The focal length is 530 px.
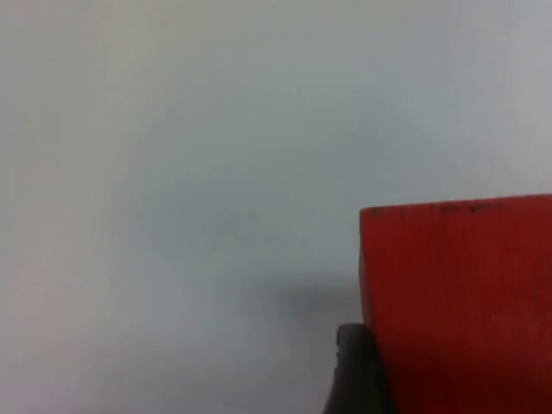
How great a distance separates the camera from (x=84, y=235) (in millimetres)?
228

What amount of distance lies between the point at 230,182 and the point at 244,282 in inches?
1.73

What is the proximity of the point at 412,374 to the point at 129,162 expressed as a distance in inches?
6.85

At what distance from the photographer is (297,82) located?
236 millimetres

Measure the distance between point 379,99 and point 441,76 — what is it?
0.028 metres

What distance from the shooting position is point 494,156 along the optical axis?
212mm

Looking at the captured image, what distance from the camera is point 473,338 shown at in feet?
0.317

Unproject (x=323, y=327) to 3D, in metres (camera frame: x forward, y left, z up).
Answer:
(0.202, -0.017, -0.042)

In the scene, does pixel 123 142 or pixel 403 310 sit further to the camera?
pixel 123 142

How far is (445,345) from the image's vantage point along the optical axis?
0.098m

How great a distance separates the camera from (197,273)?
216 mm

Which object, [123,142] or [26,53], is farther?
[26,53]

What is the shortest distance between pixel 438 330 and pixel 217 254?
130 millimetres

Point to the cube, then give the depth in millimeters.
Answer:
[457, 302], 99 millimeters

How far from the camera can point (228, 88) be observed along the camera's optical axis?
0.240 metres

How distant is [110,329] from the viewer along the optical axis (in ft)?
0.701

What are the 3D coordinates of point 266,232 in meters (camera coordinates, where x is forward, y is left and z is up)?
(0.217, 0.005, -0.006)
